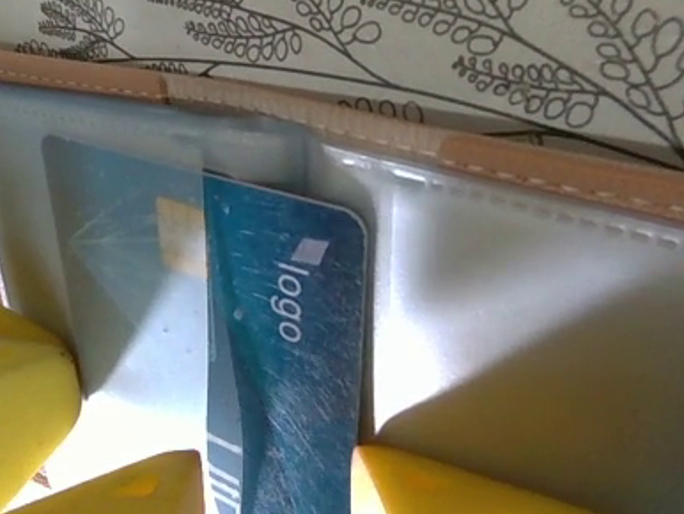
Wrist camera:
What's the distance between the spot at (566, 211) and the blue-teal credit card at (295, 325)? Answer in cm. around 3.9 centimeters
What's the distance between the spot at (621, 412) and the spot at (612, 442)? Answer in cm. around 0.4 centimeters
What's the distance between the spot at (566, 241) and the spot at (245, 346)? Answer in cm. around 4.8 centimeters
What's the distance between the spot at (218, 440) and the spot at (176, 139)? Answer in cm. around 4.9 centimeters
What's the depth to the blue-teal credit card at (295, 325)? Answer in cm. around 9.3 centimeters
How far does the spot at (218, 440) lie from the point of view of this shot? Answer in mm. around 111 millimeters
